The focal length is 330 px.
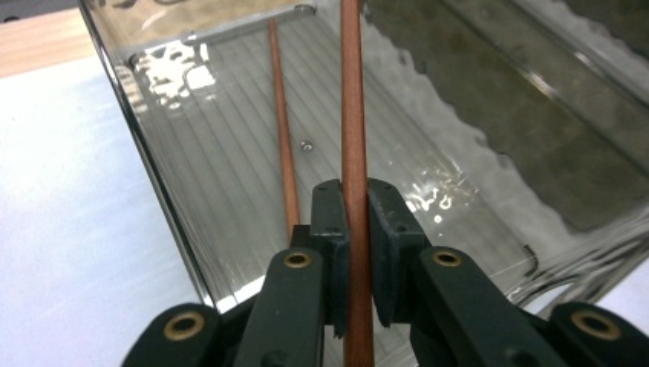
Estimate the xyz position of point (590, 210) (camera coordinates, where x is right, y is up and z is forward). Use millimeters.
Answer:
(139, -14, 173)

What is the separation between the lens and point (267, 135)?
0.21 m

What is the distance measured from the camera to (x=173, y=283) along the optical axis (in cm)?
15.9

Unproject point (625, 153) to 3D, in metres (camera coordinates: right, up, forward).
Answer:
(0.135, 0.014, 0.148)

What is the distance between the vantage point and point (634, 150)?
0.474 ft

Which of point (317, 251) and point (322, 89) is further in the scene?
point (322, 89)

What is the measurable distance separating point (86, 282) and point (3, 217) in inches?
2.36

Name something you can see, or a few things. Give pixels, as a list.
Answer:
- reddish-brown chopstick (352, 138)

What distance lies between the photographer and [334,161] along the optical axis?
0.20m

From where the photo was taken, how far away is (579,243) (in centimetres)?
18.7

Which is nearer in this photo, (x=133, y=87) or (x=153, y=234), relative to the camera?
(x=153, y=234)

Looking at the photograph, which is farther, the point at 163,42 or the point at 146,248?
the point at 163,42

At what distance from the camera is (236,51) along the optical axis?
242 mm

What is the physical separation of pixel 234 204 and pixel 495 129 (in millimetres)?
141

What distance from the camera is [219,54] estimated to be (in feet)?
0.79

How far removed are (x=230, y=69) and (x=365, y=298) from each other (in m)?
0.20

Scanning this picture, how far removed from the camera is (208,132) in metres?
0.20

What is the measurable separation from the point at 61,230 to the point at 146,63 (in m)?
0.12
